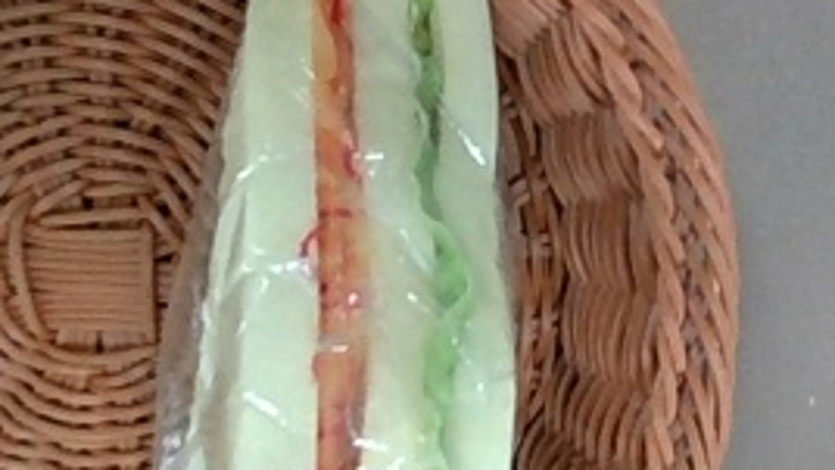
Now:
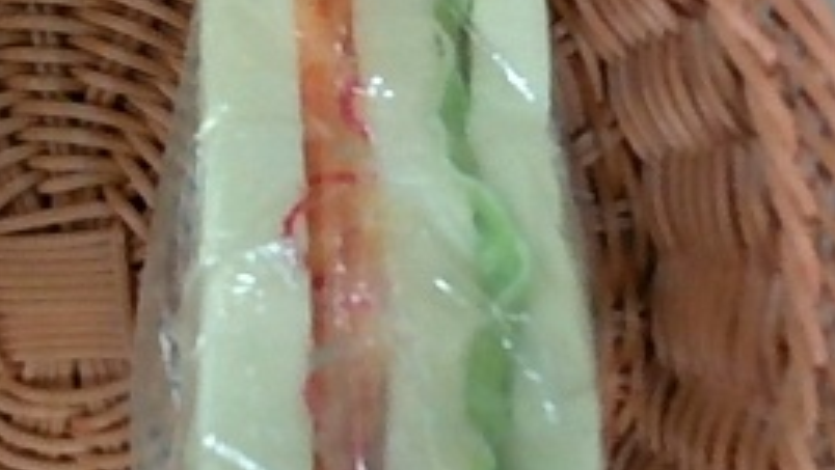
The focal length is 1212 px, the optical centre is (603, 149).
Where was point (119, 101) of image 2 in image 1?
[156, 130]
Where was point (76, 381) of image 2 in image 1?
[99, 347]
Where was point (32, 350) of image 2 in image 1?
[66, 320]
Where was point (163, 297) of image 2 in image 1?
[197, 287]
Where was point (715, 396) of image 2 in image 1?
[605, 390]
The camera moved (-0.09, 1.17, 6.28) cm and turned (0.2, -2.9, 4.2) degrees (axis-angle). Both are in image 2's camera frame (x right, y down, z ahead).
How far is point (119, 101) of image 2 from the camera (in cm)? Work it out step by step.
In image 1: (156, 130)
Lens distortion: small
With the camera's turn undone = (156, 130) rotated by (-0.2, 2.9, -4.2) degrees = (224, 165)
Disparity in x = 224 - 119 = 105 px
Pixels from centre = 224 - 603 = -379 px
Depth = (focal length × move right - pixels from centre × move ahead) / disparity = (1212 × (-0.09) - (-379) × 6.28) / 105 = (-109.08 - (-2380.12)) / 105 = 2271.04 / 105 = 21.6 cm
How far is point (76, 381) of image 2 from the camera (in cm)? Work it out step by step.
In image 1: (99, 347)
Lens distortion: small
With the camera's turn undone = (99, 347) rotated by (-0.2, 2.9, -4.2) degrees = (185, 381)
Disparity in x = 185 - 76 = 109 px
Pixels from centre = 185 - 603 = -418 px
Depth = (focal length × move right - pixels from centre × move ahead) / disparity = (1212 × (-0.09) - (-418) × 6.28) / 109 = (-109.08 - (-2625.04)) / 109 = 2515.96 / 109 = 23.1 cm
